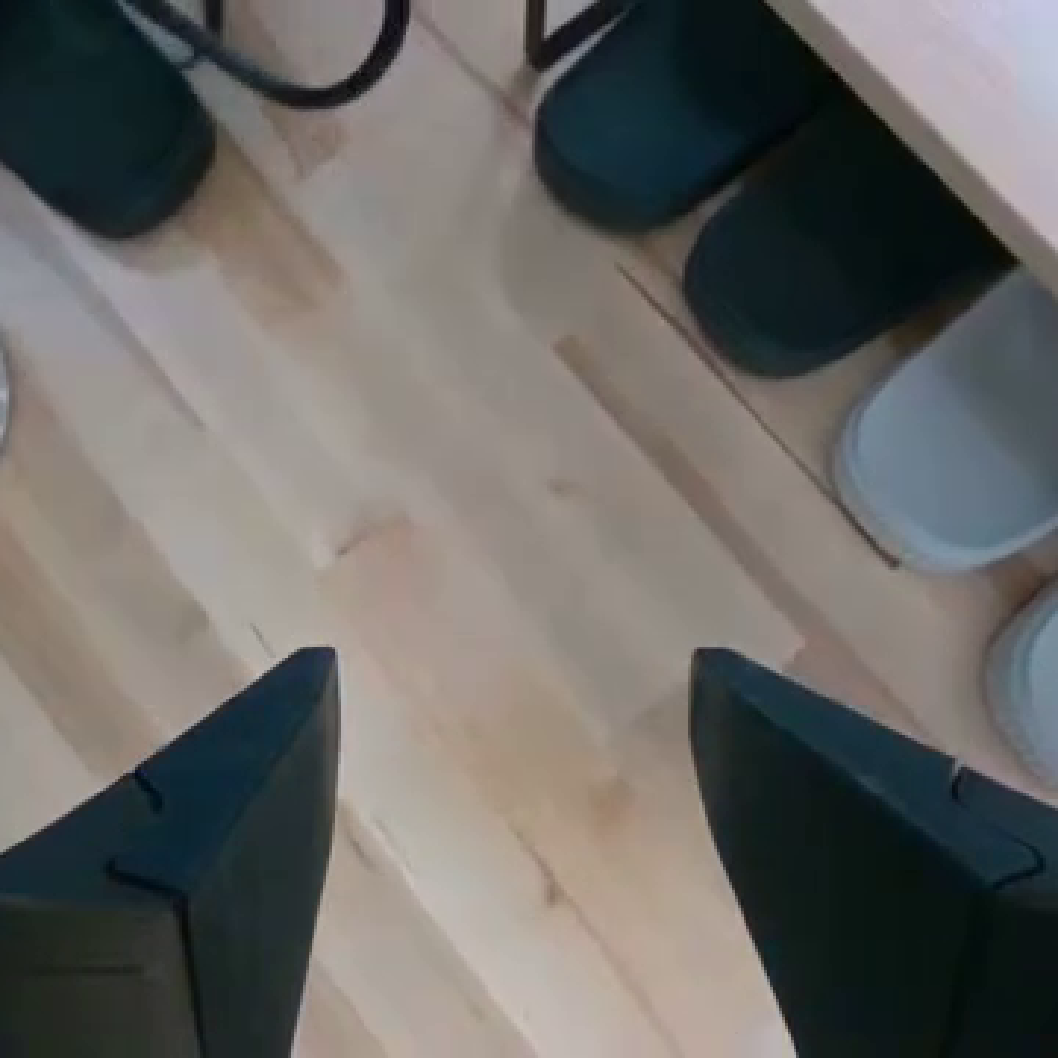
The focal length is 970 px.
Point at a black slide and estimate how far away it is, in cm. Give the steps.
Position in the image: (847, 239)
Opposite edges: (753, 186), (888, 326)
Span in pixels = sqrt((888 - 753)^2 + (326 - 186)^2) = 194 px
Physical span ≈ 7.4 cm
Depth = focal length * physical span / span in pixels = 970 * 7.4 / 194 = 37.0 cm
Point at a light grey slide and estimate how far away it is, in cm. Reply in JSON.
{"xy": [1003, 427], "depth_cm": 35.4}
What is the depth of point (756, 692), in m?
0.092
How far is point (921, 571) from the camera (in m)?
0.369
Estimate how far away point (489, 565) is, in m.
0.384
